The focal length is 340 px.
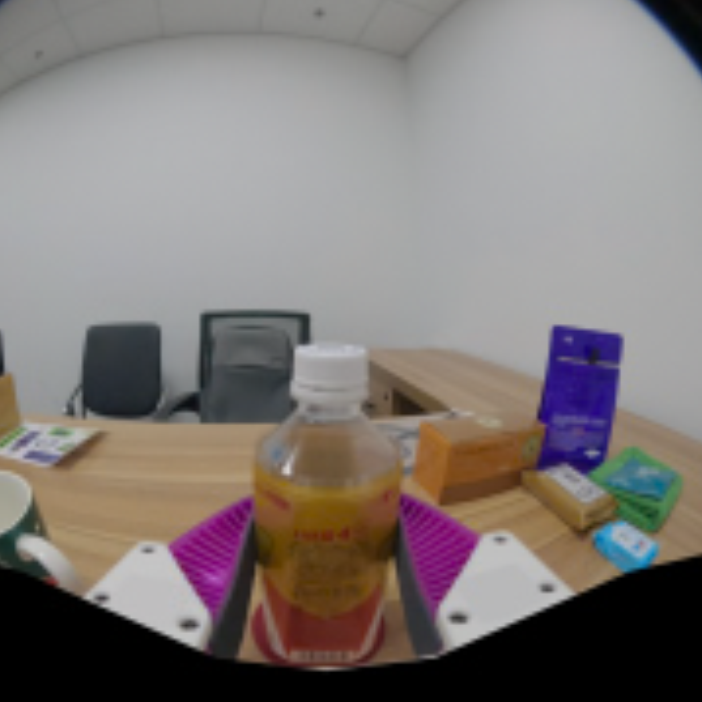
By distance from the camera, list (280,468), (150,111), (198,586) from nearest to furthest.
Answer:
(198,586), (280,468), (150,111)

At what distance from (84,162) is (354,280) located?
5.082ft

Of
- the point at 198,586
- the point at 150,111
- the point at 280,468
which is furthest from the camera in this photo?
the point at 150,111

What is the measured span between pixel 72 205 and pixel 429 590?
6.179 feet

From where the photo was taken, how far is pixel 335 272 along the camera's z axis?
1.57m

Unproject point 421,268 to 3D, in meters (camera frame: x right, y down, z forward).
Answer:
(0.354, -0.409, 1.649)

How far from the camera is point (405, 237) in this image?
1654 millimetres

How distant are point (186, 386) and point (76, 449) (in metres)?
1.15

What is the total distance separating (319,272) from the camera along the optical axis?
5.095 feet

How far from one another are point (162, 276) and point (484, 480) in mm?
1484

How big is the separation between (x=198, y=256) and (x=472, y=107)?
4.475 ft

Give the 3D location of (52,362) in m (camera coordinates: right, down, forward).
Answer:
(-1.462, 0.048, 1.202)

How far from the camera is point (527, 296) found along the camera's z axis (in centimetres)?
99.4

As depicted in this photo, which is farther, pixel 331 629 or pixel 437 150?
pixel 437 150

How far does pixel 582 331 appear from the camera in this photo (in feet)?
1.24

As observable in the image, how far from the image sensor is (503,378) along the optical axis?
38.15 inches

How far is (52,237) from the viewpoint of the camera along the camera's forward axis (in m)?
1.11

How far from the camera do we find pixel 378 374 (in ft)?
3.62

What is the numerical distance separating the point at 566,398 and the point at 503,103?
3.731 ft

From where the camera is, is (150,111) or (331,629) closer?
(331,629)

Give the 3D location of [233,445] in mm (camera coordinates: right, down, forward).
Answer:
(-167, 135, 457)

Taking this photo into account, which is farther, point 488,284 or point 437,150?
point 437,150

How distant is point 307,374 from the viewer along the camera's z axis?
0.356 ft
